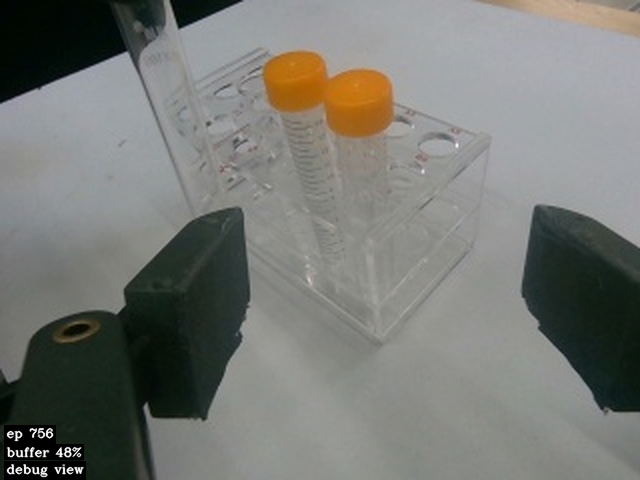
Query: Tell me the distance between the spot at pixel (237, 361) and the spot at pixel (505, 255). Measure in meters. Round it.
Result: The distance separating the spot at pixel (237, 361) and the spot at pixel (505, 255) is roughly 0.15 meters.
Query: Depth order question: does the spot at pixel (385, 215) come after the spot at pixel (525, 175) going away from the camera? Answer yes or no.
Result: no
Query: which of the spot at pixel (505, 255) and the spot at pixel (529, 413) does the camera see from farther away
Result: When the spot at pixel (505, 255) and the spot at pixel (529, 413) are compared by camera distance, the farther is the spot at pixel (505, 255).
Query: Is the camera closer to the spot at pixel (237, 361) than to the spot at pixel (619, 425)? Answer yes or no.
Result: no
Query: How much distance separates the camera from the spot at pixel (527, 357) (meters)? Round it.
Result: By my estimate, the spot at pixel (527, 357) is 0.19 meters from the camera.
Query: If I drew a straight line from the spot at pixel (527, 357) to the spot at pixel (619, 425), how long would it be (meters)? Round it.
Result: The straight-line distance between the spot at pixel (527, 357) and the spot at pixel (619, 425) is 0.04 meters.
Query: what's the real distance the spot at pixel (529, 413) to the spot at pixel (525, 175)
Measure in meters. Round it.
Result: The real-world distance between the spot at pixel (529, 413) and the spot at pixel (525, 175) is approximately 0.15 meters.
